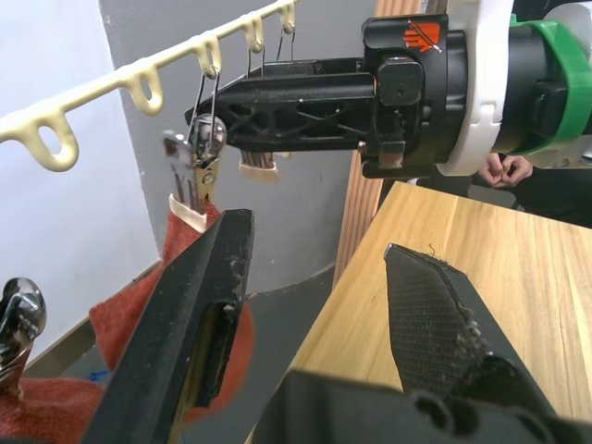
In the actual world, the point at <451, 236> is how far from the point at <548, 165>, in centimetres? Approximately 28.9 cm
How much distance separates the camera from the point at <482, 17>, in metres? Approximately 0.116 m
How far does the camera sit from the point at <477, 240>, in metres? Approximately 0.408 m
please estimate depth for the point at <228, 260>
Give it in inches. Approximately 2.9 in
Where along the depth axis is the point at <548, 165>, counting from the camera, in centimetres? Approximately 14.5 cm
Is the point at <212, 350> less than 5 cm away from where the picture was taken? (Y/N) N
